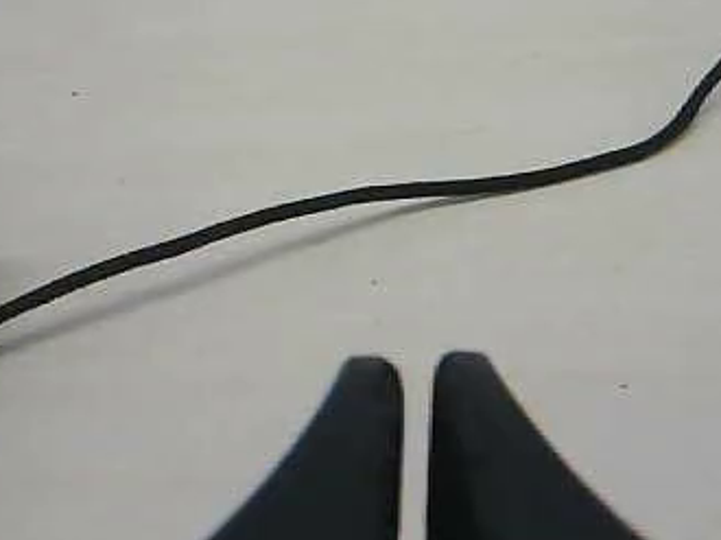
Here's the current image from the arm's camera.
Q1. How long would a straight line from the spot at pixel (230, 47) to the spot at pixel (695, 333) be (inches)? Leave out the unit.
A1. 12.9

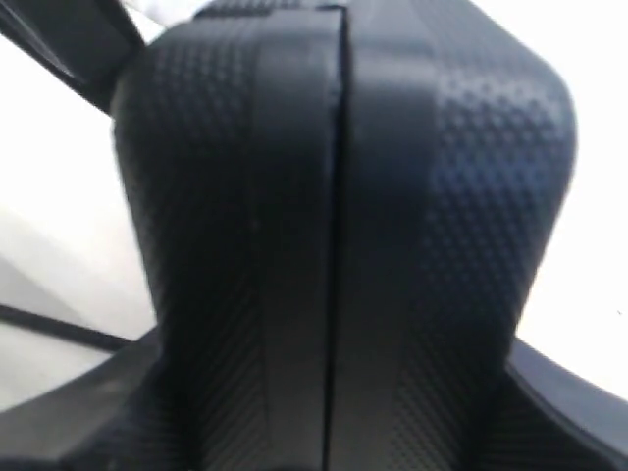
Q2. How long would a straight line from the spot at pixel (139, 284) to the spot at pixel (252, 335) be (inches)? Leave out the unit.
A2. 9.1

